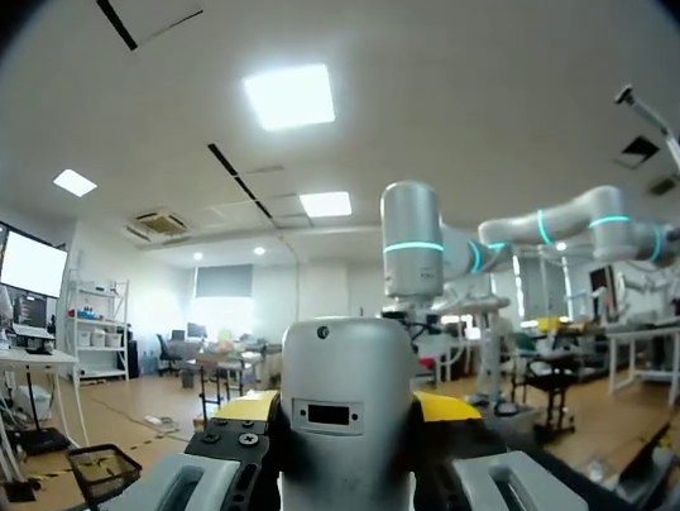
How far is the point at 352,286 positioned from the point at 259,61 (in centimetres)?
437.9

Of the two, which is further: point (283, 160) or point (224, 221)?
point (224, 221)

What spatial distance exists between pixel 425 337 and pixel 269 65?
1.891 metres

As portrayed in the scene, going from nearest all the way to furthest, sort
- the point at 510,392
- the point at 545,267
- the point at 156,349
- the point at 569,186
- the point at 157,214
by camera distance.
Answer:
the point at 510,392 → the point at 569,186 → the point at 157,214 → the point at 545,267 → the point at 156,349

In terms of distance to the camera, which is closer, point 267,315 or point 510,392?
point 510,392

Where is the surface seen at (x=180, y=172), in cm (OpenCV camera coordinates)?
(-175.2, -94.5, 247.2)

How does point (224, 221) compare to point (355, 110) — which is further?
point (224, 221)

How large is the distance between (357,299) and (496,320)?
11.155ft

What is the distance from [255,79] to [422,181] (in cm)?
213.4

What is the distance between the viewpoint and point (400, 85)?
1.652m

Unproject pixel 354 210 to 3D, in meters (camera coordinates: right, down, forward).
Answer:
(0.200, -0.629, 3.708)

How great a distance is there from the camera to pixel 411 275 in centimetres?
38.5

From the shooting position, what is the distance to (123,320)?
11.794 ft

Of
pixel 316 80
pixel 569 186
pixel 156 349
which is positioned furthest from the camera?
pixel 156 349

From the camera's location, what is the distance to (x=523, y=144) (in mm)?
2035

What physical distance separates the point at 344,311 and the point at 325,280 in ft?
2.401

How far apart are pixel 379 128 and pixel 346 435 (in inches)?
94.55

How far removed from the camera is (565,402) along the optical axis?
1768 mm

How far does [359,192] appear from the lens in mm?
3238

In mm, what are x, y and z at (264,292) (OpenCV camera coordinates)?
(-1529, 738, 5254)

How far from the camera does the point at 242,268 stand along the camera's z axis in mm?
5406

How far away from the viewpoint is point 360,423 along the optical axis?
0.071 m

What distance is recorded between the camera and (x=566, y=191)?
8.580 feet
